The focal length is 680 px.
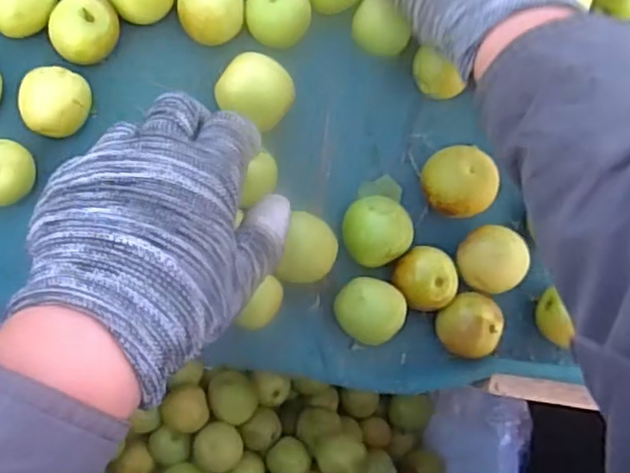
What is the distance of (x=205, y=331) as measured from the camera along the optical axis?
0.248 meters

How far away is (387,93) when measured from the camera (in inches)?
16.40

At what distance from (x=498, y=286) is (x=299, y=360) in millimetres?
121

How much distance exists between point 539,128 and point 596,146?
2.5 centimetres

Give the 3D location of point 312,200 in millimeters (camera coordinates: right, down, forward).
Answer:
(-2, -21, 401)

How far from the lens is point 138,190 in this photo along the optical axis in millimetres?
248

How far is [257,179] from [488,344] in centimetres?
16.1

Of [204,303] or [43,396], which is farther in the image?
[204,303]

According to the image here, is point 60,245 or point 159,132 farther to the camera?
point 159,132

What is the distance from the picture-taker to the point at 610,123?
10.62 inches

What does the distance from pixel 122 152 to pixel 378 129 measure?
194mm

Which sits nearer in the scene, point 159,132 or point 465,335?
point 159,132

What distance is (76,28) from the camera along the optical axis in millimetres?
345

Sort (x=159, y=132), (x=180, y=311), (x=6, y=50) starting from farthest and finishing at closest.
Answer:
(x=6, y=50) > (x=159, y=132) > (x=180, y=311)

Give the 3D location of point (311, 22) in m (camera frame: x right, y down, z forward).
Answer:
(-0.003, -0.124, 0.396)

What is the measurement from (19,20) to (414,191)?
0.791 feet

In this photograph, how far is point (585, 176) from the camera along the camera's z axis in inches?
10.78

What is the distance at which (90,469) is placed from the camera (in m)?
0.215

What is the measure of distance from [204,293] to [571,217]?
14.9cm

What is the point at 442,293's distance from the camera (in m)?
0.389

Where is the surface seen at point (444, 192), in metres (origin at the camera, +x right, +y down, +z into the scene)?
(0.071, -0.025, 0.393)

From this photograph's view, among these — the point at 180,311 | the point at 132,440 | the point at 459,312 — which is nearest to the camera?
the point at 180,311

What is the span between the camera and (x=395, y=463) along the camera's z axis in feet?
2.149
